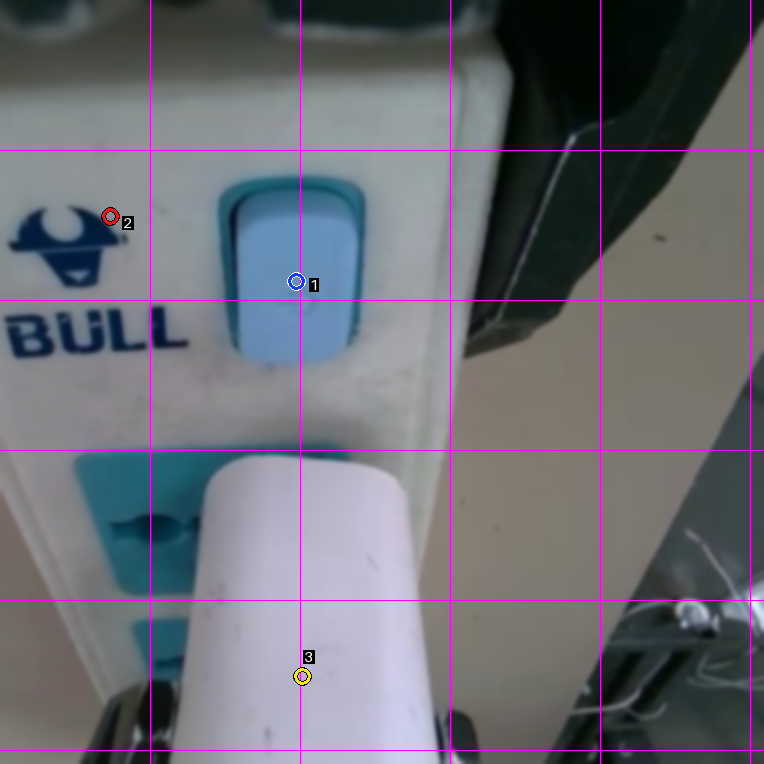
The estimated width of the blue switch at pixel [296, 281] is 11 mm.
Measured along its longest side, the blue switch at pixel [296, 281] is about 17 mm.
